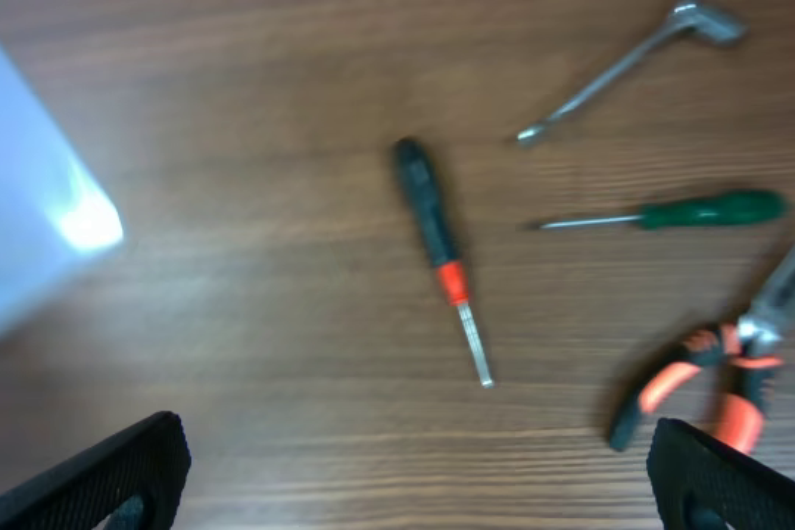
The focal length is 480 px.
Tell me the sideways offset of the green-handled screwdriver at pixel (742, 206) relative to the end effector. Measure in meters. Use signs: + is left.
-0.172
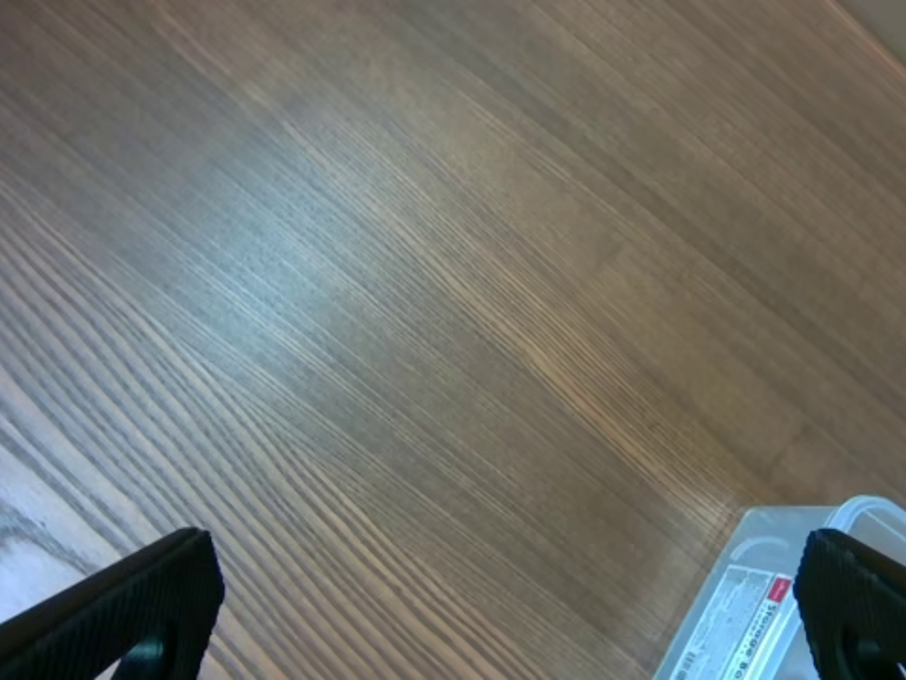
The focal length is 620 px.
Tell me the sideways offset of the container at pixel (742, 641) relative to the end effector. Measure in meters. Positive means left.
-0.107
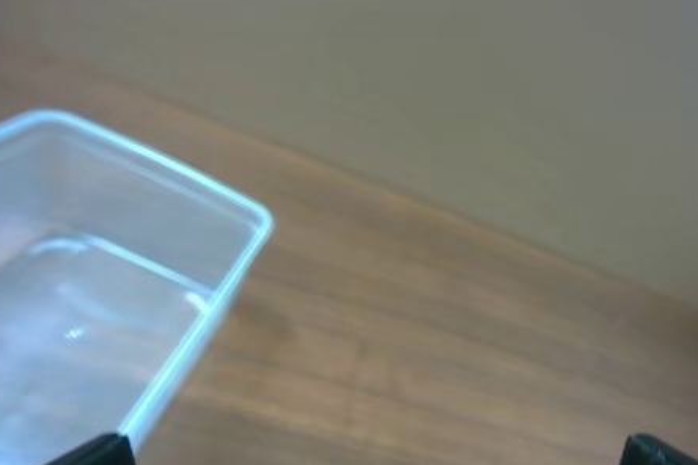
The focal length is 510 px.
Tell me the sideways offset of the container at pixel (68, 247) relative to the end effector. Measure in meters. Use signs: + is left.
0.251
